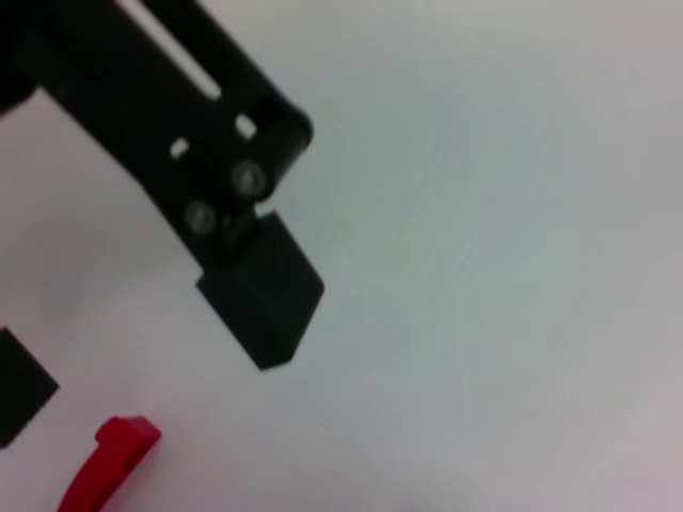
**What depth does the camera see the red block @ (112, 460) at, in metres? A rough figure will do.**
0.19

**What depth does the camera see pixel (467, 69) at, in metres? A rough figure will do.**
0.22

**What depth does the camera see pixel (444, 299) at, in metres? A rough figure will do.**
0.21

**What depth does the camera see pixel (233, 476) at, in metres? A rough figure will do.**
0.20

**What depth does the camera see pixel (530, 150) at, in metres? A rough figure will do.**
0.21

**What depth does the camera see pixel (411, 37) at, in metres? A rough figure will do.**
0.23

